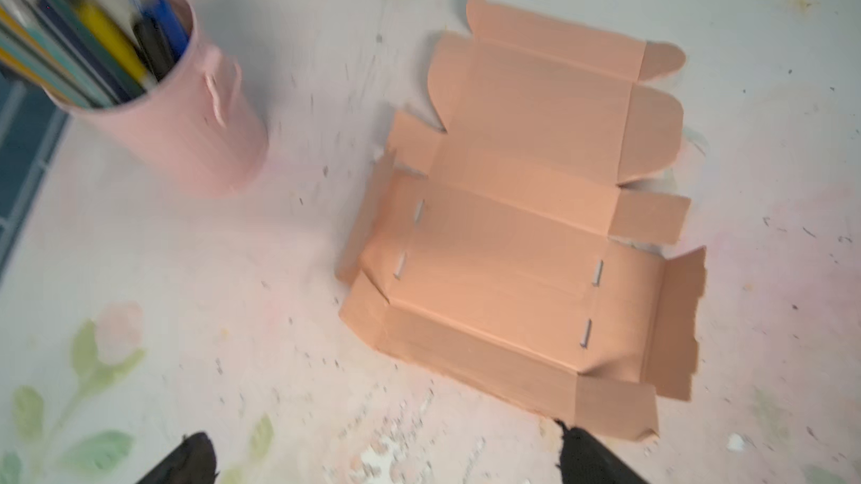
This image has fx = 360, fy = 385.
**Question:** Relative to the claw's center line in the wrist camera, how far up or down is the pink pen bucket at (192, 128) in cm? Use a full sentence.
**Answer:** The TCP, moving up or down in the tool frame to center on the pink pen bucket at (192, 128), needs to go 4cm up.

**Question:** Is the pink pen bucket at (192, 128) positioned to the left or right of the gripper in this frame? Use a full sentence.
**Answer:** The pink pen bucket at (192, 128) is positioned to the gripper's left.

**Question:** I need to center on the box at (509, 289). Shift left or right? Use a full sentence.
**Answer:** Relative to my fingers, the box at (509, 289) is on my right.

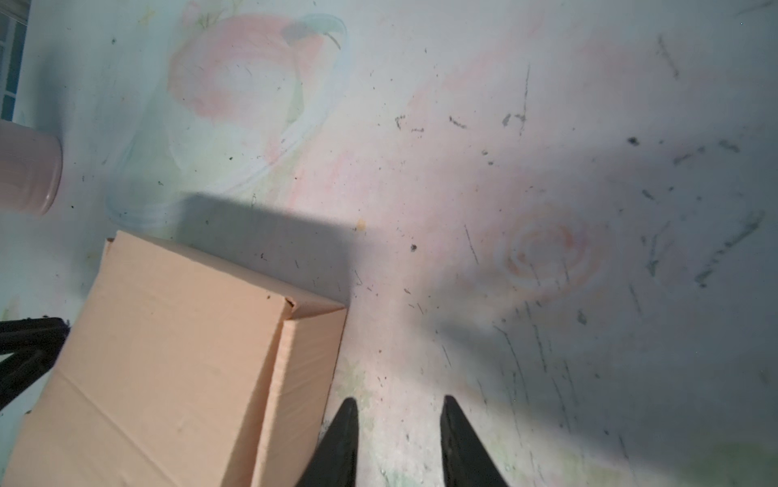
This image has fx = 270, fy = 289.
**Question:** Is the box at (184, 394) positioned to the left or right of the gripper in this frame? Use a full sentence.
**Answer:** The box at (184, 394) is positioned to the gripper's left.

